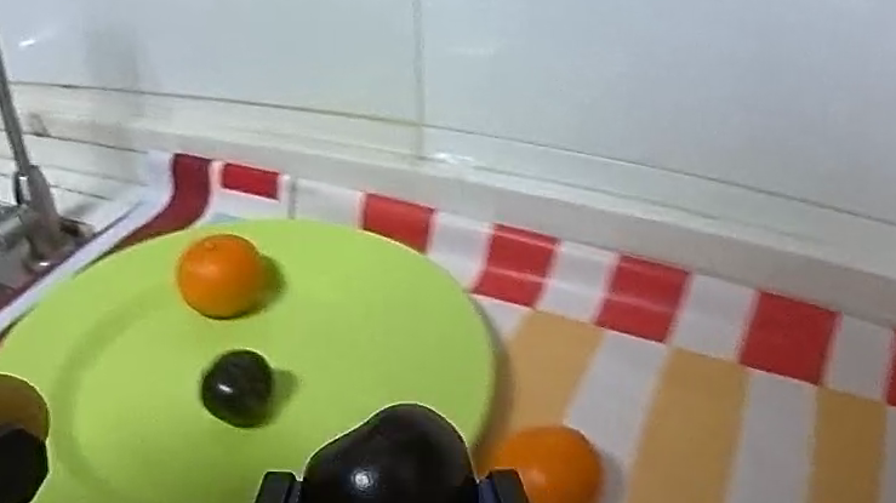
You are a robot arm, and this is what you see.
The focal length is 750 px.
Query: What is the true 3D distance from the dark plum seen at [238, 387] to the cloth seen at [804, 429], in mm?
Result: 231 mm.
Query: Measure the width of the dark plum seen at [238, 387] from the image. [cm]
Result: 3.0 cm.
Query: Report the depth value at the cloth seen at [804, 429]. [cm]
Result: 27.4 cm.
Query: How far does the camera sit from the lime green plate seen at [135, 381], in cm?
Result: 31.2 cm.
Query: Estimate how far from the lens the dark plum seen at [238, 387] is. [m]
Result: 0.277 m.
